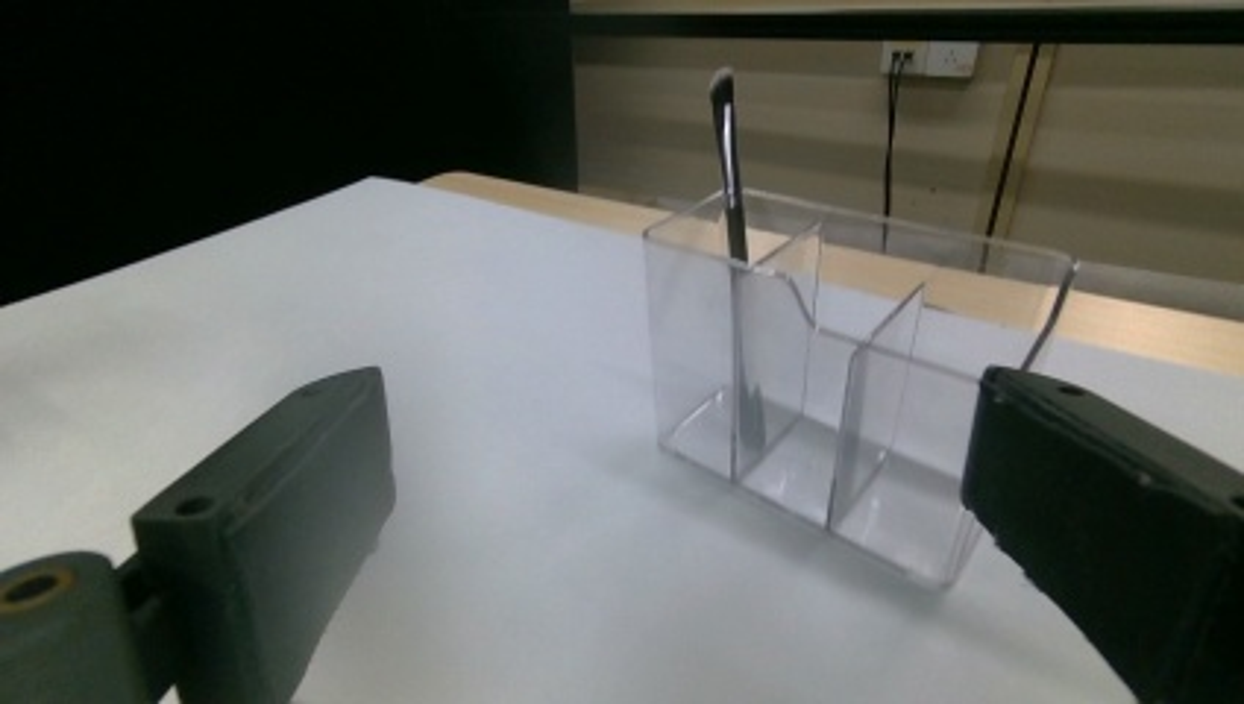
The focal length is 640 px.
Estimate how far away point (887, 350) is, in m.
0.184
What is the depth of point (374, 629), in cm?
21.7
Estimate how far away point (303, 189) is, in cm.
92.7
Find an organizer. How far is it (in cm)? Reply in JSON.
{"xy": [825, 344], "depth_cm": 19.6}
